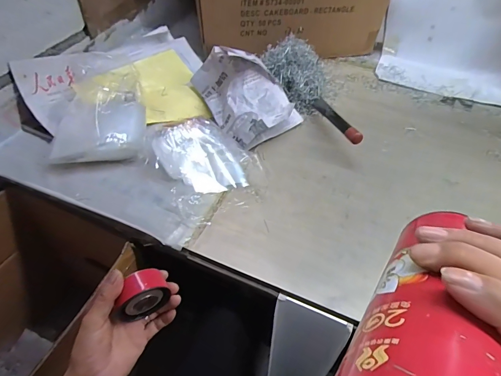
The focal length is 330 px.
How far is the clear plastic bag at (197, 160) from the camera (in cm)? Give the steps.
Edge pixels: (147, 130), (265, 184)
True span ≈ 26.7 cm
Apparent span = √((265 − 147)² + (184 − 130)²) = 130 px
Depth = focal length × true span ÷ apparent span = 330 × 26.7 ÷ 130 = 67.8 cm
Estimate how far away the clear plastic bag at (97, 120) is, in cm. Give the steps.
Edge pixels: (126, 65), (126, 159)
True span ≈ 20.7 cm
Apparent span = 159 − 65 = 94 px
Depth = focal length × true span ÷ apparent span = 330 × 20.7 ÷ 94 = 72.7 cm
